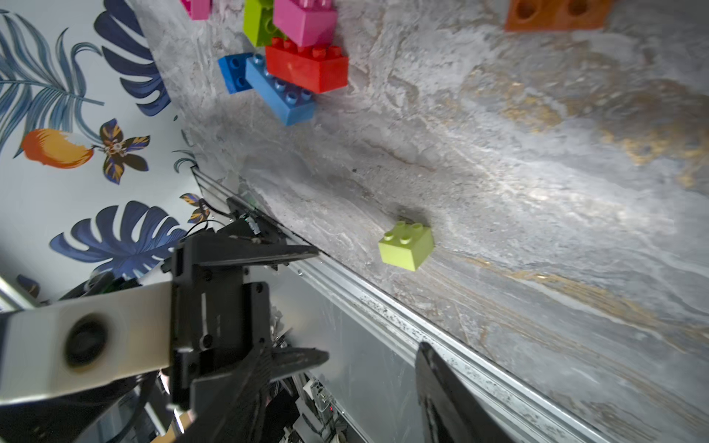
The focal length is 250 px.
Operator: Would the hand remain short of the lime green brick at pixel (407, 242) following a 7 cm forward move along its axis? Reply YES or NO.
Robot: YES
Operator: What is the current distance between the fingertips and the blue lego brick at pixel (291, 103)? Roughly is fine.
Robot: 19 cm
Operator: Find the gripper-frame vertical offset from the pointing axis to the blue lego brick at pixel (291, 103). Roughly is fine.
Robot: up 7 cm
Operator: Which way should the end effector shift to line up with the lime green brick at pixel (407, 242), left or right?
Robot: right
